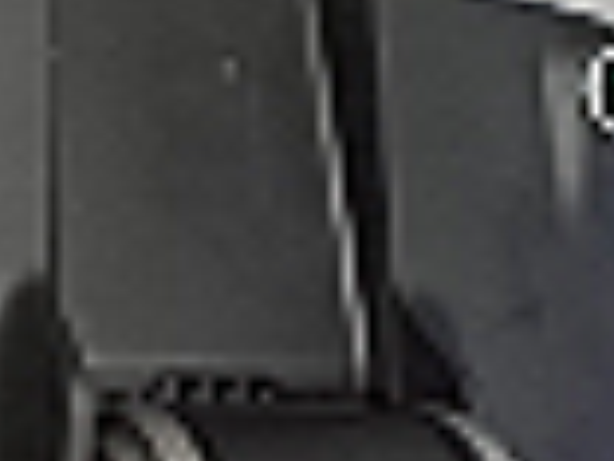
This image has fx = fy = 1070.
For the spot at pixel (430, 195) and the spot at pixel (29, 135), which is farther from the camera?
the spot at pixel (430, 195)
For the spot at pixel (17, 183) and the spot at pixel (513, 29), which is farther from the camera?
the spot at pixel (513, 29)
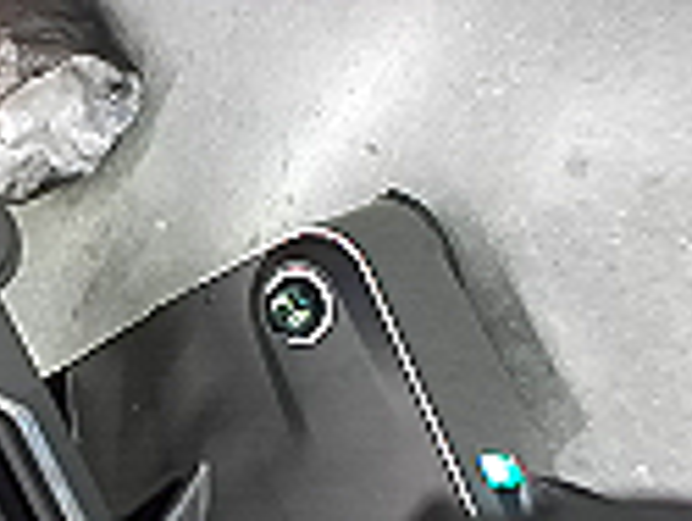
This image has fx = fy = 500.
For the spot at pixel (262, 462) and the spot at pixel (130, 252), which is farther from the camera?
the spot at pixel (130, 252)
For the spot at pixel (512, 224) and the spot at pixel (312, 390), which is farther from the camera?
the spot at pixel (512, 224)
